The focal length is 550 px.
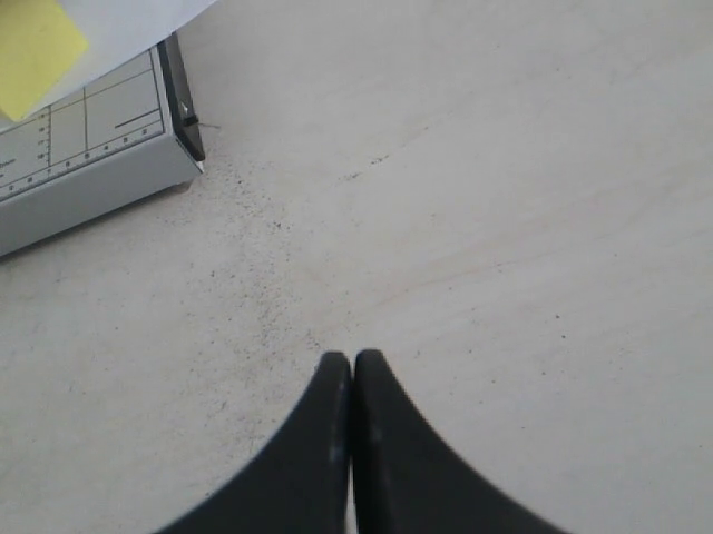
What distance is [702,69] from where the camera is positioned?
0.248m

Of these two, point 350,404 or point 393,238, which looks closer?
point 350,404

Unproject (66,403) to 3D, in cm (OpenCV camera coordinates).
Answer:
(-12.6, 7.0, 24.3)

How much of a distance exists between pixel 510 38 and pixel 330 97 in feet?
0.323

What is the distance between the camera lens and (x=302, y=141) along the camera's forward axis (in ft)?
0.940

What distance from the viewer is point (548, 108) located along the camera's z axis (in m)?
0.258

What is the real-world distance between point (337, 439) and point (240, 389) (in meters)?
0.153

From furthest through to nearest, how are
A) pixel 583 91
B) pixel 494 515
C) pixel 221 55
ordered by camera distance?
1. pixel 221 55
2. pixel 583 91
3. pixel 494 515

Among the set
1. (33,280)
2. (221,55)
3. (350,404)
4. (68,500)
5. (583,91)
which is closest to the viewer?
(350,404)

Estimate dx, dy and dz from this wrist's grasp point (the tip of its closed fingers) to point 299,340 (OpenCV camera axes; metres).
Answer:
(-0.023, 0.009, 0.110)

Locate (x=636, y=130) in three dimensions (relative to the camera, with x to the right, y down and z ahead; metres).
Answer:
(0.122, -0.049, 0.240)

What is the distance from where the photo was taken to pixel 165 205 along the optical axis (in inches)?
11.34

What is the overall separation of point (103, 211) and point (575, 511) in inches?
9.80

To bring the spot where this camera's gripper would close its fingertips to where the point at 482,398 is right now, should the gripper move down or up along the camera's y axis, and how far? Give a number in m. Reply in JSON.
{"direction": "down", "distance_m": 0.024}

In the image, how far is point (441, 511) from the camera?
0.063m

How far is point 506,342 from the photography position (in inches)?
8.20

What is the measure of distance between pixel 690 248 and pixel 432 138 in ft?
0.387

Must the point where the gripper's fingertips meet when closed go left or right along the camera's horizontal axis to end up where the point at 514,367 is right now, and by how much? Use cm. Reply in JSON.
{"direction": "right", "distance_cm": 5.9}

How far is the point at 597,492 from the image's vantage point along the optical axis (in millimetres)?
177

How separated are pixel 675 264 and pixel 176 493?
207 mm

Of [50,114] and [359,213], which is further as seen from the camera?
[50,114]

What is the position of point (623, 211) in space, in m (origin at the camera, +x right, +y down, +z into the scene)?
(0.108, -0.013, 0.223)

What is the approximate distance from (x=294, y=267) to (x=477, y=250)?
3.20 inches

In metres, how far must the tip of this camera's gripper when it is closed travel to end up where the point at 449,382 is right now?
0.095

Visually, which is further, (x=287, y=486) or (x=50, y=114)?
(x=50, y=114)

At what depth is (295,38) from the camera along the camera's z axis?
33.1cm

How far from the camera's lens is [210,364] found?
235 mm
